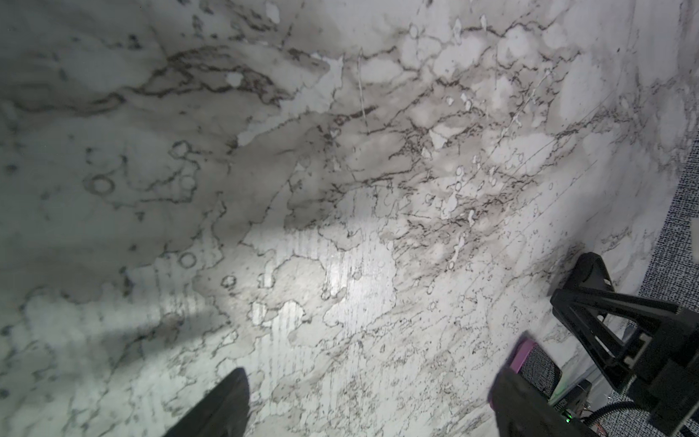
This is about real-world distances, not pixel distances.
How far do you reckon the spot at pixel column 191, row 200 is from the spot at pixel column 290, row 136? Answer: 3.9 cm
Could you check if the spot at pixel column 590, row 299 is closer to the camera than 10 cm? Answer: no
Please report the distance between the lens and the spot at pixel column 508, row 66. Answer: 15.4 cm
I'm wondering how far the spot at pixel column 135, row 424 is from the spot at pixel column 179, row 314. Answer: 4.1 cm
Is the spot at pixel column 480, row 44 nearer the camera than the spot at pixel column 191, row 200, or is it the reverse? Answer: the spot at pixel column 191, row 200
